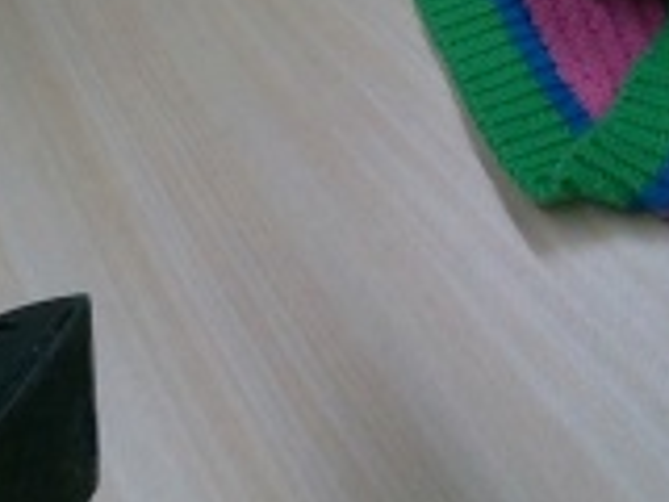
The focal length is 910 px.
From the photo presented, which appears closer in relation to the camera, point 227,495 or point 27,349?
point 27,349

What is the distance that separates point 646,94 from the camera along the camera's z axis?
19.6 centimetres

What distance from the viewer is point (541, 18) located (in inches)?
8.63

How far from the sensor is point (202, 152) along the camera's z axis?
0.22 m

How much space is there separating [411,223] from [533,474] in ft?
0.20

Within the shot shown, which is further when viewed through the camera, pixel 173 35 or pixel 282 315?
pixel 173 35

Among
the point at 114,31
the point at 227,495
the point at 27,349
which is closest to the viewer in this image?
the point at 27,349

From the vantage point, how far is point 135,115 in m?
0.23

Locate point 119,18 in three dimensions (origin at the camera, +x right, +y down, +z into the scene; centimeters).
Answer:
(-5.9, -6.3, 24.9)

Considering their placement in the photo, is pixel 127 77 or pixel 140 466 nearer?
pixel 140 466

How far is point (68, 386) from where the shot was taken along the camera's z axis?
0.09 m

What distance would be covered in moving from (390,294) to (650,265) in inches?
2.10

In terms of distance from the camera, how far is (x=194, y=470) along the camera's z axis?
0.18 meters

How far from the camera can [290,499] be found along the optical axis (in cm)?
17.5

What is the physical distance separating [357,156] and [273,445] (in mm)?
70

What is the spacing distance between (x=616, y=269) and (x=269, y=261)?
0.07 m

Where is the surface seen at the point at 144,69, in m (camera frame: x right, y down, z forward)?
(-0.050, -0.047, 0.238)

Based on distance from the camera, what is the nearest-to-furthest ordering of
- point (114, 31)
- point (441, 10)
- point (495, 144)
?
point (495, 144), point (441, 10), point (114, 31)

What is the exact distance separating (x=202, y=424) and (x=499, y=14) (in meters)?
0.12

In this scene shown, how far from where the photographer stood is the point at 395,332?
0.619 feet

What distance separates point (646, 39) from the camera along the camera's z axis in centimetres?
21.1

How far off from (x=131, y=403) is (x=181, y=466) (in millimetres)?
19

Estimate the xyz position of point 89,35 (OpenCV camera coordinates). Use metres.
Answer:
(-0.066, -0.058, 0.248)
